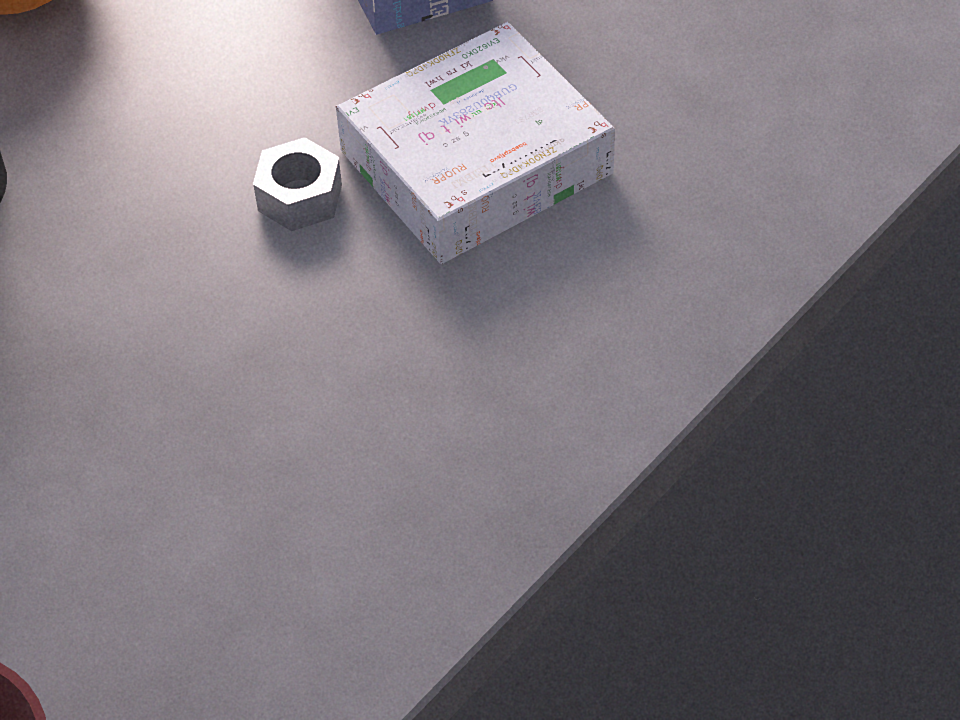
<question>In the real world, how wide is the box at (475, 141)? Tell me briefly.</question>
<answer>Just about 9 centimetres.</answer>
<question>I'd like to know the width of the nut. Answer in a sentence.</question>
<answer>I'd estimate 3 centimetres.</answer>
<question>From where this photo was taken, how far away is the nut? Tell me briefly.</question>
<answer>Roughly 85 centimetres from the viewpoint.</answer>
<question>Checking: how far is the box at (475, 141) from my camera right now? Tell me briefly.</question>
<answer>Depth: 83 centimetres.</answer>
